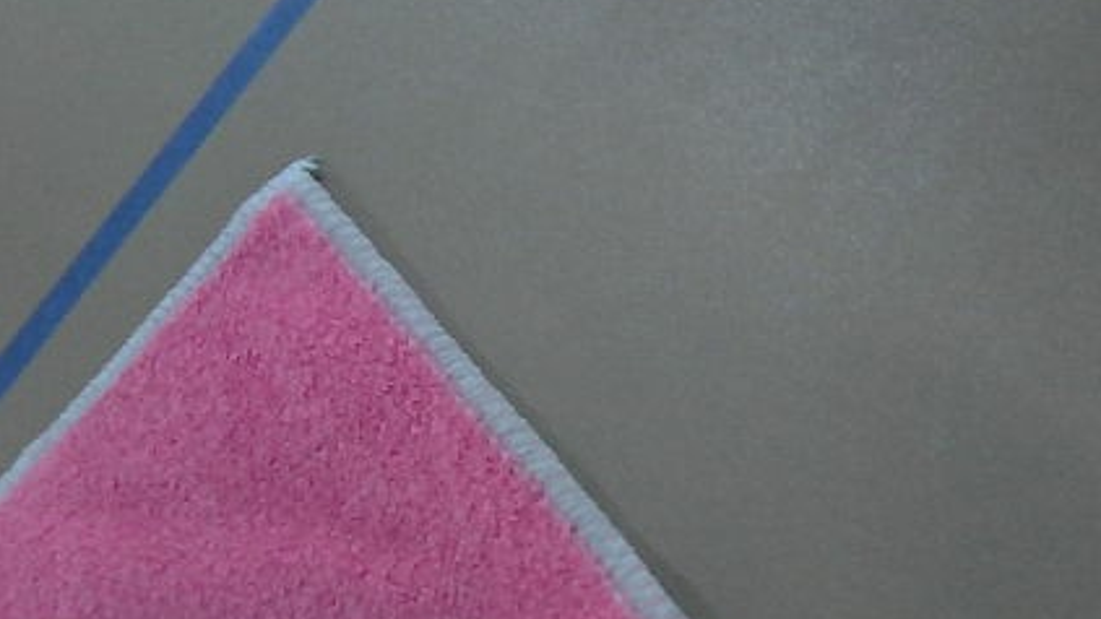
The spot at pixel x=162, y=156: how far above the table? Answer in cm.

Its height is 0.0 centimeters.

